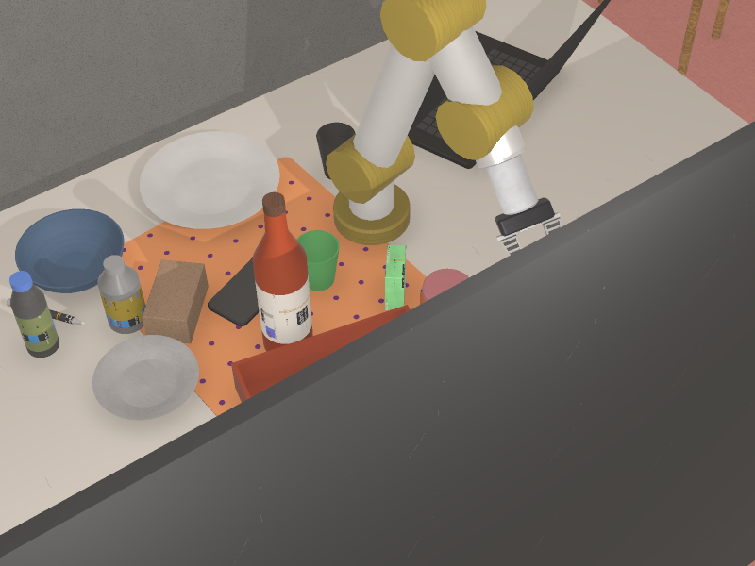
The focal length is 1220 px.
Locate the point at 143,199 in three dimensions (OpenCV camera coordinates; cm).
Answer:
(-38.6, -13.8, 202.1)

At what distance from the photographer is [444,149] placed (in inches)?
83.08

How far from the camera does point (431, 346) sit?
48.51 inches

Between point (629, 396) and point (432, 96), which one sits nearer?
point (629, 396)

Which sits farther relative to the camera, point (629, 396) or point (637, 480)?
point (637, 480)

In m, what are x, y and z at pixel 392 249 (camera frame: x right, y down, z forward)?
(0.022, -0.051, 1.865)

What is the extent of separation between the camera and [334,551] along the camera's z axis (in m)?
1.399

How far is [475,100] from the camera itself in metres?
1.675

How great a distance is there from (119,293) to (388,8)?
58.0 centimetres

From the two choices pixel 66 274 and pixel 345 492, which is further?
pixel 66 274

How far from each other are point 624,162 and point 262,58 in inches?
27.87

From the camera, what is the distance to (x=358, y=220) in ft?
6.450

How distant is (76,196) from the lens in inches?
81.15

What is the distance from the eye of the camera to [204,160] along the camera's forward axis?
2.106m

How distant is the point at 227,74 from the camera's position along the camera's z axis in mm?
2282

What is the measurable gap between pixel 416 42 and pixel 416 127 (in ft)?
1.848

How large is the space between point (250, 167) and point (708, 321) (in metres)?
0.844
